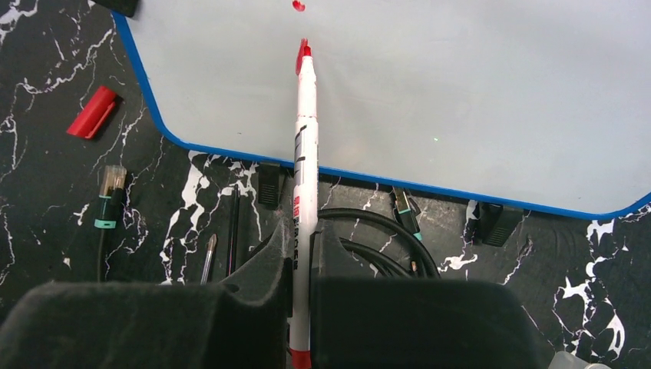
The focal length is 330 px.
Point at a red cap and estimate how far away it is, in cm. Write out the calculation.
Location: (89, 121)
Edge pixels: (77, 136), (111, 91)
Size in pixels = √((111 − 77)² + (136 − 91)²) = 56 px
Real size ≈ 4.0 cm
Depth = focal length × real size ÷ size in pixels = 330 × 4.0 ÷ 56 = 23.6 cm
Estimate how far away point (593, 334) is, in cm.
22.4
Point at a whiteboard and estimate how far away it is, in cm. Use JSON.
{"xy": [484, 95], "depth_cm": 15.7}
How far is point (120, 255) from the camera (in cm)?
23.5
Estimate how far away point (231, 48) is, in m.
0.158
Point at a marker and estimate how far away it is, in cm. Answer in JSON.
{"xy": [305, 141], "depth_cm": 13.6}
